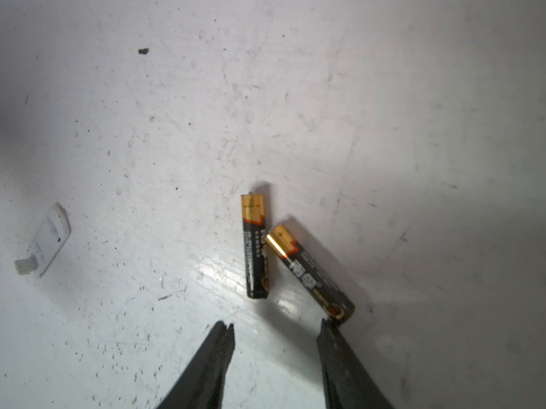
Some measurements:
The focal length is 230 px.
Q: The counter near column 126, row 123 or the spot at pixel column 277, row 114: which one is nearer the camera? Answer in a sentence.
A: The nearer to the camera, of the counter near column 126, row 123 and the spot at pixel column 277, row 114, is the spot at pixel column 277, row 114.
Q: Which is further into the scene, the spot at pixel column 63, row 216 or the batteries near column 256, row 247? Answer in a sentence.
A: Of the two, the spot at pixel column 63, row 216 and the batteries near column 256, row 247, the farther is the spot at pixel column 63, row 216.
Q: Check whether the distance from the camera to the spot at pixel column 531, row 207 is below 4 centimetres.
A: No
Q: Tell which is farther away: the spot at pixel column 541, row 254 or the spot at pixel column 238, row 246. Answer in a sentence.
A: Of the spot at pixel column 541, row 254 and the spot at pixel column 238, row 246, the one farther from the camera is the spot at pixel column 238, row 246.
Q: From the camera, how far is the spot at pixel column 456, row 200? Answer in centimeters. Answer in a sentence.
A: The scene depth at the spot at pixel column 456, row 200 is 7.9 centimetres.
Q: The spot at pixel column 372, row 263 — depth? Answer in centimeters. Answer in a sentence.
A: The spot at pixel column 372, row 263 lies at roughly 9.0 centimetres from the camera.
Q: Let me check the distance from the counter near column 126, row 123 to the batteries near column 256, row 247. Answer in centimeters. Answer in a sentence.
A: distance from the counter near column 126, row 123 to the batteries near column 256, row 247 is roughly 10.9 centimetres
